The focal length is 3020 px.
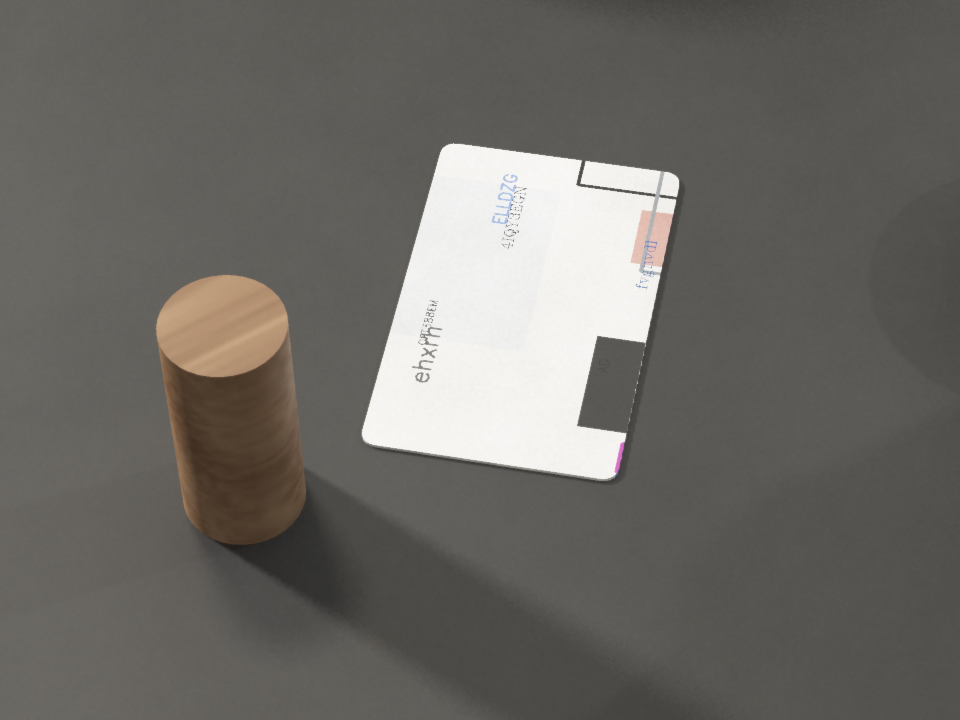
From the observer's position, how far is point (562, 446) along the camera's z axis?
2.049 feet

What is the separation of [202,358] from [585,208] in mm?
125

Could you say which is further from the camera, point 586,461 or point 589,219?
point 589,219

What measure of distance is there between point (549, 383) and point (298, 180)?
0.265 feet

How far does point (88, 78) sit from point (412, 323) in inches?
4.18

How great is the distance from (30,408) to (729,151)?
166 millimetres

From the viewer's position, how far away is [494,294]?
0.650 m

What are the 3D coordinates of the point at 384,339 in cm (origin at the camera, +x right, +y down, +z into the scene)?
(-2.0, -0.4, 64.4)

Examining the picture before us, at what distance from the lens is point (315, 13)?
0.706 meters

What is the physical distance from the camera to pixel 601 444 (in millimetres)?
625

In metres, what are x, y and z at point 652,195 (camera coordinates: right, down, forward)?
(0.038, -0.036, 0.667)

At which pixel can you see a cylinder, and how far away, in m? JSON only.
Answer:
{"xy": [232, 408], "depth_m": 0.577}

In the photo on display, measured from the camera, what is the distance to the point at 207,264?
2.160 feet

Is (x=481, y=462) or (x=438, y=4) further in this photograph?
(x=438, y=4)

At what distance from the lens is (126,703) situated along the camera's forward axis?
0.588 m

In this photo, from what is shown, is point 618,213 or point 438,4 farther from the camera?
point 438,4

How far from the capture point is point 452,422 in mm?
629

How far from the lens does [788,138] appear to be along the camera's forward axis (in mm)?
679
